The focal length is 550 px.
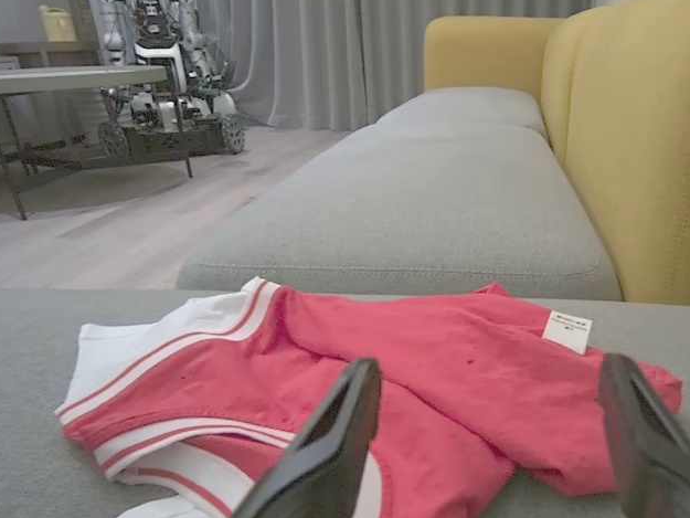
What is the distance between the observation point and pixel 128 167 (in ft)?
9.921

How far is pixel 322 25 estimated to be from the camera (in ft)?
12.634

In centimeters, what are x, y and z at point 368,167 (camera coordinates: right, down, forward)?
(4.3, -15.6, 98.3)

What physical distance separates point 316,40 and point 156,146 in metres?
1.413

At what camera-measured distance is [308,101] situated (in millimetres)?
4042

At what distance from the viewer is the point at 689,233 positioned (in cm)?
50.8

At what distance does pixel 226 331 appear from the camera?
0.385 m

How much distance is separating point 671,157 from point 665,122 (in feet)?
0.142

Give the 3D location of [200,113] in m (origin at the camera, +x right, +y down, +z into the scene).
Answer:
(-0.718, -0.743, 3.206)

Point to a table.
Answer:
[50, 83]

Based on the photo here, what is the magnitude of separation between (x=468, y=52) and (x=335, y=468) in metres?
2.929

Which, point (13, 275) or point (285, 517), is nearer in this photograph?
point (285, 517)

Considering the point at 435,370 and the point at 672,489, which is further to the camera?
the point at 435,370

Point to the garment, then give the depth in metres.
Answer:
(434,370), 0.272 metres

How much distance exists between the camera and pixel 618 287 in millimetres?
624

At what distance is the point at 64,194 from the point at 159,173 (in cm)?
42.9

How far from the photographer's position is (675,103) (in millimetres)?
511

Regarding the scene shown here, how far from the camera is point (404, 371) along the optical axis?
27.7cm
